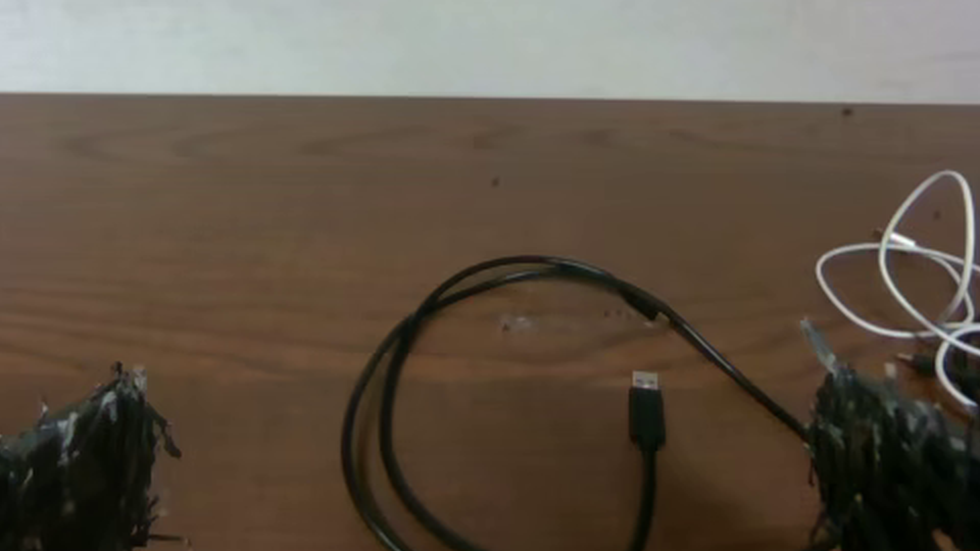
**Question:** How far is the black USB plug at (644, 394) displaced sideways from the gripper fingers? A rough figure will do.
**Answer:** right 3 inches

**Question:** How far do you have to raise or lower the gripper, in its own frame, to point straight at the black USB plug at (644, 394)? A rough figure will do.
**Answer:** down 6 inches

